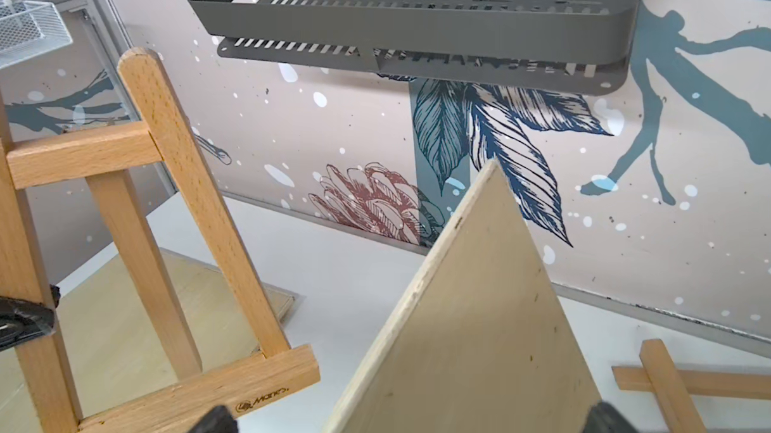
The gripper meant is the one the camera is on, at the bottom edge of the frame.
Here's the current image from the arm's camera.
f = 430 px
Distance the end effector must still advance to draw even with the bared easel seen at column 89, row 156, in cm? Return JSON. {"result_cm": 14.2}
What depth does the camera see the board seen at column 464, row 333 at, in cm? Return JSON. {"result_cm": 20.6}
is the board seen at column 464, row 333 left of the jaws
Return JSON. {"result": false}
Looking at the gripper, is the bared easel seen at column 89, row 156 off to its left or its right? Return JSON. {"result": "left"}
